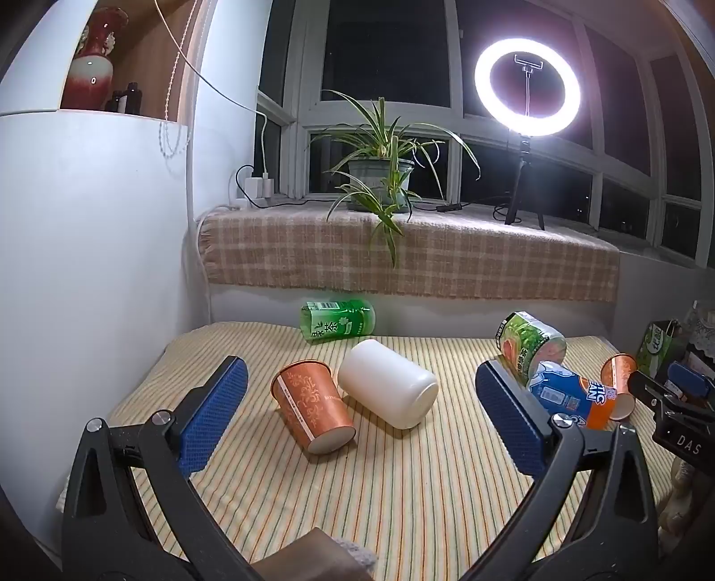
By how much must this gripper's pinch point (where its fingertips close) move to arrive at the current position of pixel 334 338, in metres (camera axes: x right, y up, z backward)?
(-0.041, -0.057, -0.320)

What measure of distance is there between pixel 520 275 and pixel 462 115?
91.6 centimetres

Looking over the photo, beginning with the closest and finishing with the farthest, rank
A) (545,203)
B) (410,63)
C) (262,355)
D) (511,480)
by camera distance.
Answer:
(511,480), (262,355), (410,63), (545,203)

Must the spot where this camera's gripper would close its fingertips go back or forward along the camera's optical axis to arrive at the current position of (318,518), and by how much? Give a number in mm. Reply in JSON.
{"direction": "forward", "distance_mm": 36}

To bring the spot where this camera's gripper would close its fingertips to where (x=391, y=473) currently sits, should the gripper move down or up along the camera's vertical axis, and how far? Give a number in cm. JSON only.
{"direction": "down", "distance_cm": 14.6}

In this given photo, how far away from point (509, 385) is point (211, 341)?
17.86 inches

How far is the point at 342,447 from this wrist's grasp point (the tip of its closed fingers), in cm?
17.8

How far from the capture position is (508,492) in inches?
6.95

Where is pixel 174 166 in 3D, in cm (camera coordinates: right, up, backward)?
(-33.9, 21.6, -39.1)

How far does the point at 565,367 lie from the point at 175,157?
791 mm

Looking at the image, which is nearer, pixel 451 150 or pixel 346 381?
pixel 346 381

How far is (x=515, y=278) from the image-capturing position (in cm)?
46.2

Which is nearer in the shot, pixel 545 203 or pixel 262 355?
pixel 262 355

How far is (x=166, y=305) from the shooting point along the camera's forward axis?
410mm

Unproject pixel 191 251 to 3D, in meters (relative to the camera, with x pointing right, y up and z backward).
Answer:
(-0.335, 0.065, -0.476)

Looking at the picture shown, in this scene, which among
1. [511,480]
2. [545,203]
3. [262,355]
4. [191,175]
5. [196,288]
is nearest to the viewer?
[511,480]

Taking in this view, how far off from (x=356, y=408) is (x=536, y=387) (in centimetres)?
22.0

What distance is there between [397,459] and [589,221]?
1.62m

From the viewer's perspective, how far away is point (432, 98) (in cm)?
99.3

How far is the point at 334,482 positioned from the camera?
206 mm

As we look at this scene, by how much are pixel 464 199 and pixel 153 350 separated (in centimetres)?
124.5

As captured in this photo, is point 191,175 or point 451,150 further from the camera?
point 451,150

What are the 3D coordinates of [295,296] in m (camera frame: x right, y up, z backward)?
(-0.118, -0.023, -0.507)

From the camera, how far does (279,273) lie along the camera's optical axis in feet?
1.61

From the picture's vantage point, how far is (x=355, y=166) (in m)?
0.56

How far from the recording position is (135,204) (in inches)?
12.21

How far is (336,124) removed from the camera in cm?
104.4
